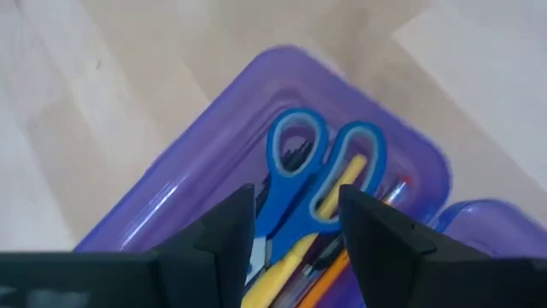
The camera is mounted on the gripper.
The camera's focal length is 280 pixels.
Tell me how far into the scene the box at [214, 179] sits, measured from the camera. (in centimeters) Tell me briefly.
19.8 cm, roughly.
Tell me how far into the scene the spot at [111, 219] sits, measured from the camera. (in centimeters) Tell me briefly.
20.1 cm, roughly.
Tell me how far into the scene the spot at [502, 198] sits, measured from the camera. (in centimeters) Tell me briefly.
17.8 cm, roughly.
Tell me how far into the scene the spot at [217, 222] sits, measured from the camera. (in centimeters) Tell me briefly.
7.4 cm, roughly.
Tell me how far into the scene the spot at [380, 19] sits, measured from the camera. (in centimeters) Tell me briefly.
21.9 cm, roughly.
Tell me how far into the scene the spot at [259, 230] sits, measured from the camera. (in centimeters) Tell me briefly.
17.1 cm, roughly.
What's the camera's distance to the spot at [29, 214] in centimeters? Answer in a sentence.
The camera is 21.0 cm from the spot at [29, 214].
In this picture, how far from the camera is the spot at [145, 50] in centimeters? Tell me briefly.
About 23.5 cm.
